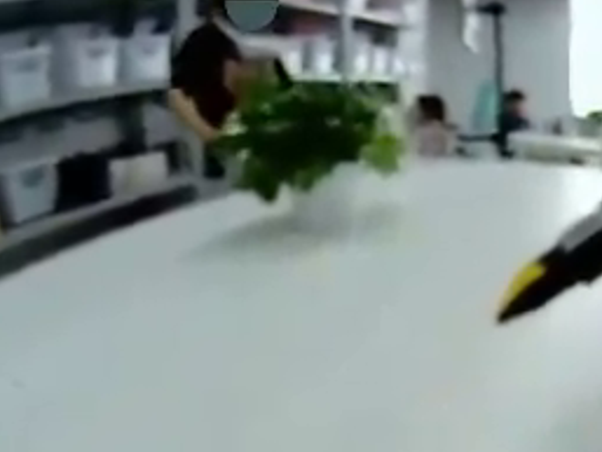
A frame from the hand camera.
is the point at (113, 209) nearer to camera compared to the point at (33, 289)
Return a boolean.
false
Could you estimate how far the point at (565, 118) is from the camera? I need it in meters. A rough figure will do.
4.1
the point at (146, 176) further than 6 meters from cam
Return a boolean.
false
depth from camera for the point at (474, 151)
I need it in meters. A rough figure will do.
2.3
